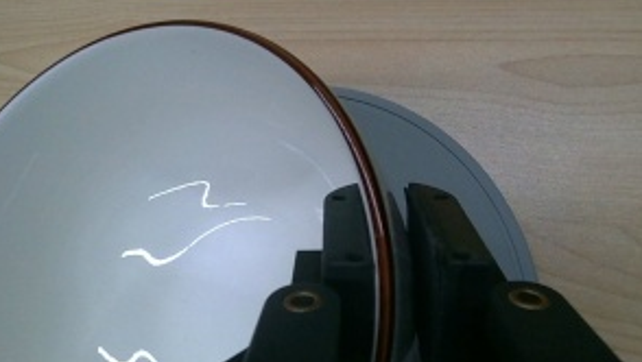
* **the spot at (444,62) to the spot at (608,299) dist (cm):** 9.2
* **more remote of the spot at (464,356) and the spot at (612,101):** spot at (612,101)
* **the spot at (94,9) observed depth (cm):** 21.5
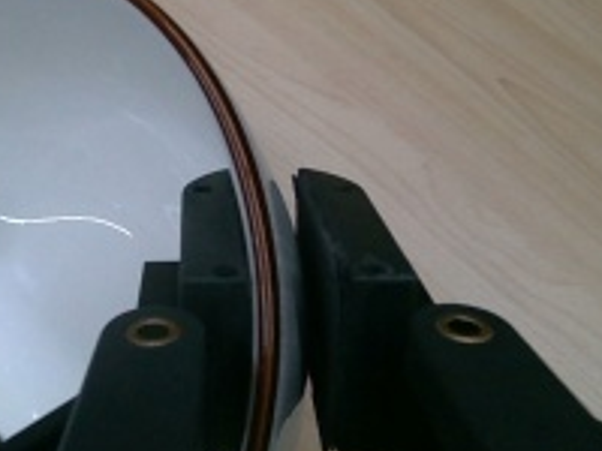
* **the spot at (148,347) to the spot at (519,106) dist (cm):** 28.7
* **more remote of the spot at (510,371) and the spot at (443,269):** spot at (443,269)
* **the spot at (148,347) observed depth (cm):** 6.6
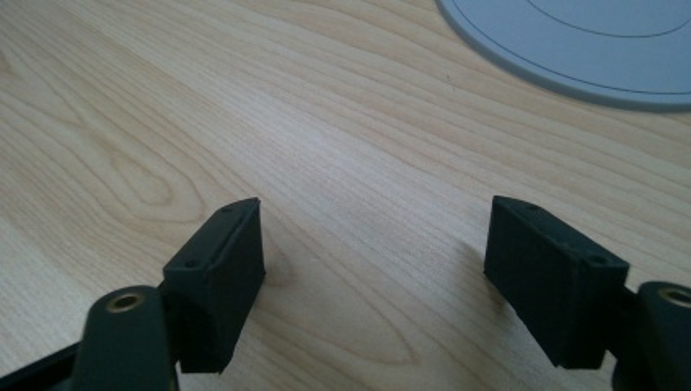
* **the grey plate at (589,39) to the spot at (548,113) dist (cm):** 4.6
* **more remote of the spot at (96,168) and the spot at (347,43):** spot at (347,43)
* **the grey plate at (589,39) observed depth (cm):** 15.2
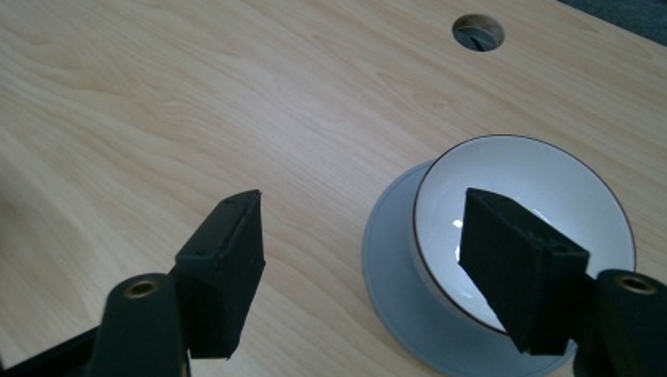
* **the small white bowl at (549,196) to the spot at (259,144) dist (cm):** 21.0
* **more remote of the small white bowl at (549,196) and the grey saucer at (395,279):** grey saucer
* **the spot at (154,230) observed depth (cm):** 26.4
